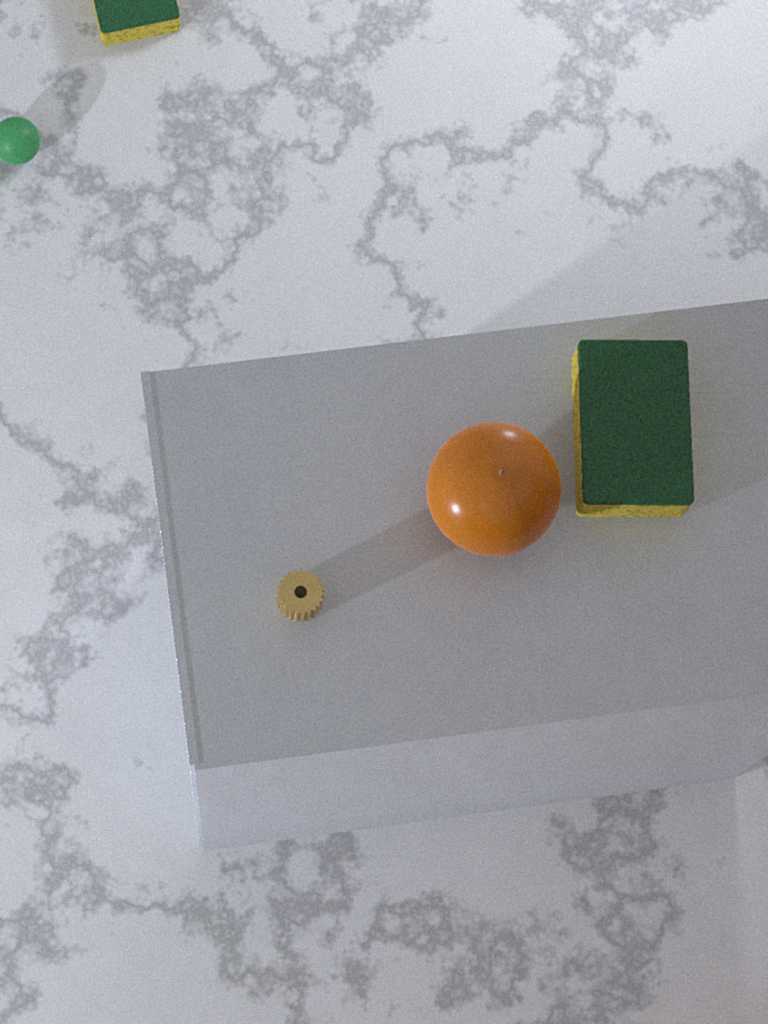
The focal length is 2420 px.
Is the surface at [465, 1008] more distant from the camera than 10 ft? No.
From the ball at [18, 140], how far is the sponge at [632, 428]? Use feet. 2.4 ft.
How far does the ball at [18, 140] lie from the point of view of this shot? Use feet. 6.5 ft.
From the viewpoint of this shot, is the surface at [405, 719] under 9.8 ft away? Yes.
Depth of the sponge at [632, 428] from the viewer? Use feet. 4.9 ft.
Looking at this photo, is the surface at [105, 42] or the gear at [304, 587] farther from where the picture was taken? The surface at [105, 42].
